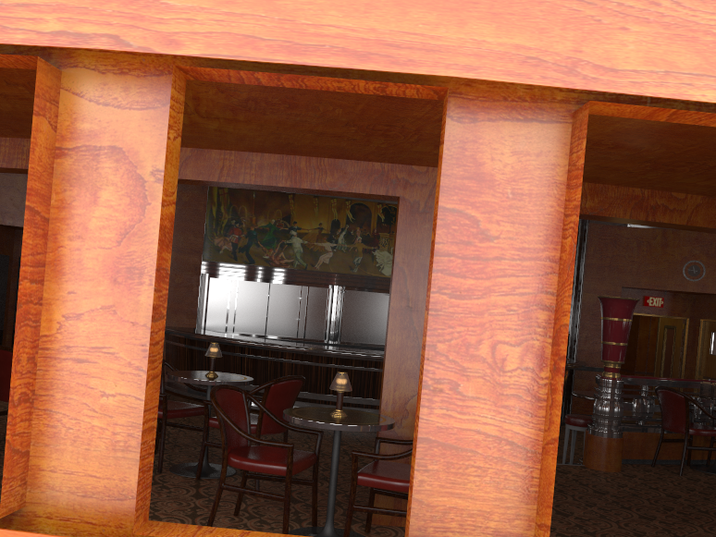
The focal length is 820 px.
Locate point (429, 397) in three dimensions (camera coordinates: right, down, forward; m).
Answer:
(0.23, 0.42, 2.62)

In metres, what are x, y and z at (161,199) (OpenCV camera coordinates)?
(-0.64, -0.22, 2.67)

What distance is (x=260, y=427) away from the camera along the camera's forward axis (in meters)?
5.66

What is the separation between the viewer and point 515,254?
2.64m

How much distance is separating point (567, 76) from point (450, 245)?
2.03 ft

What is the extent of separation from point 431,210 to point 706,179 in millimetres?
1590

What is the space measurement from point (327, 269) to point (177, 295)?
2.66 meters

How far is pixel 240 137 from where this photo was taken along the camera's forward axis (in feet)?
15.4

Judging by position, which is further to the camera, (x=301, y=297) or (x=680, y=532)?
(x=301, y=297)

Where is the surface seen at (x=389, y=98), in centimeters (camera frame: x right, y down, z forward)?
(13, -72, 350)

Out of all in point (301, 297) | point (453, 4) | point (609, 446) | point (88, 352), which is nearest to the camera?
point (453, 4)

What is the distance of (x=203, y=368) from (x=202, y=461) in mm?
6999

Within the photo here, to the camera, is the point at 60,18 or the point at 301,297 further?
the point at 301,297

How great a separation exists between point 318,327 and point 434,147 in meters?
10.4

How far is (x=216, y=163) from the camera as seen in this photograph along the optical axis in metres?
5.19

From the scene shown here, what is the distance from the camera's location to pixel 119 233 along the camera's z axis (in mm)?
2676

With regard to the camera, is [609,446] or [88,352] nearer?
[88,352]

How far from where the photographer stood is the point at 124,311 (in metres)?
2.66

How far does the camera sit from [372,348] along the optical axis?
14405 mm

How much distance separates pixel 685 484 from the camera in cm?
725

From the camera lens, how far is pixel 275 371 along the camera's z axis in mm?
11961

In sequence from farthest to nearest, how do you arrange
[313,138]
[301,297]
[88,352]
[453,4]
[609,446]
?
[301,297] → [609,446] → [313,138] → [88,352] → [453,4]

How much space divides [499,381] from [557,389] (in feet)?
0.62
